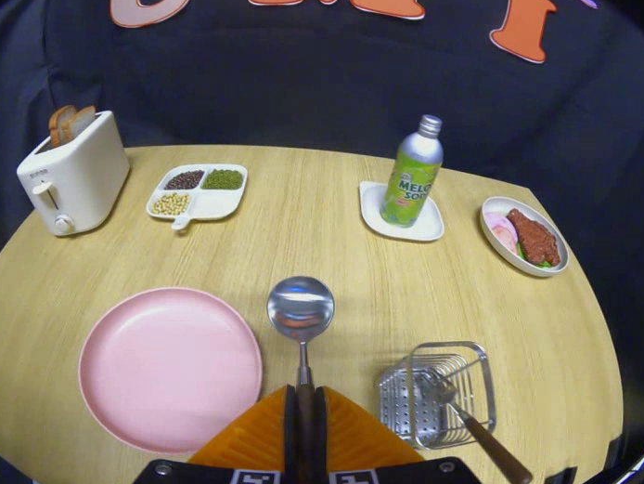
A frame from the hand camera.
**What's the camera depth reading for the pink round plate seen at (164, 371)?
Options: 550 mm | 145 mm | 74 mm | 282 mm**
282 mm

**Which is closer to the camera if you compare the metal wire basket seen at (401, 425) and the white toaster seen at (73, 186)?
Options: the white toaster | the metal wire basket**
the metal wire basket

